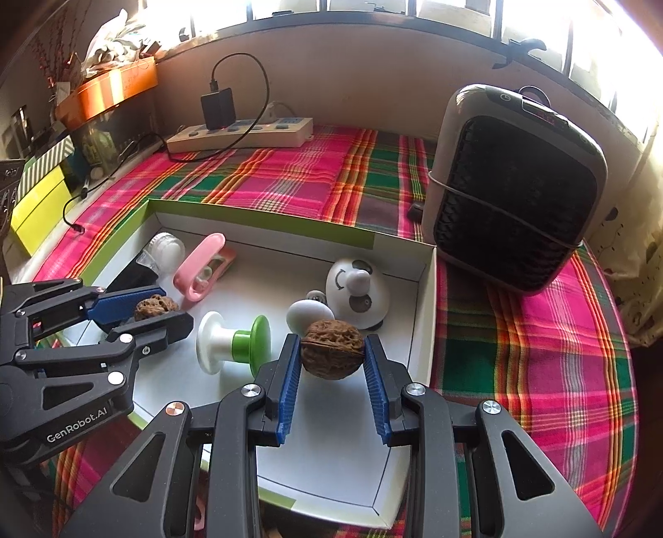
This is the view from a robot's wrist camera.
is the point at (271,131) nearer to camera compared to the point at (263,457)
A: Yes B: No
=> B
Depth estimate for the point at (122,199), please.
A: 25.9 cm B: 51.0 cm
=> A
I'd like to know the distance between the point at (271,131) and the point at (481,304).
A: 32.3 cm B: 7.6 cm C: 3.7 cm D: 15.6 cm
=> A
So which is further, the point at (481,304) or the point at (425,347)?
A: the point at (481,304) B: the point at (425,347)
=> A
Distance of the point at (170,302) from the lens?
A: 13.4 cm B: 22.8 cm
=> A
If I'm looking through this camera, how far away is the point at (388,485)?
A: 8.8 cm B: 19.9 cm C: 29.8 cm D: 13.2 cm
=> A
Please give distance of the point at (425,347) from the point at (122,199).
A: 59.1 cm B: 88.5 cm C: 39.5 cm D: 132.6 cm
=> C
